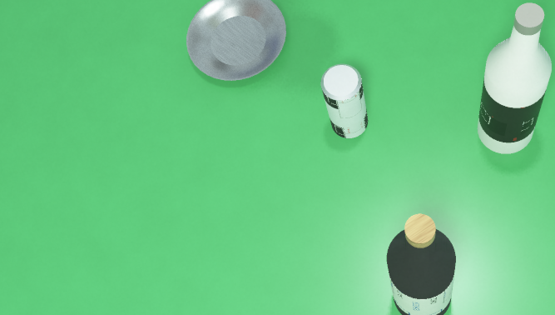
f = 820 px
the can @ [344, 100] or the surface at [392, 3] farther away: the surface at [392, 3]
the bottle @ [514, 84] distance to camera: 944mm
est. distance the bottle @ [514, 84] to the can @ [344, 100]: 217mm
depth reading for the plate @ [235, 36]: 1261mm
estimated depth of the surface at [531, 107]: 991mm
point-to-point distance the surface at [531, 107]–the plate @ [235, 36]: 477mm
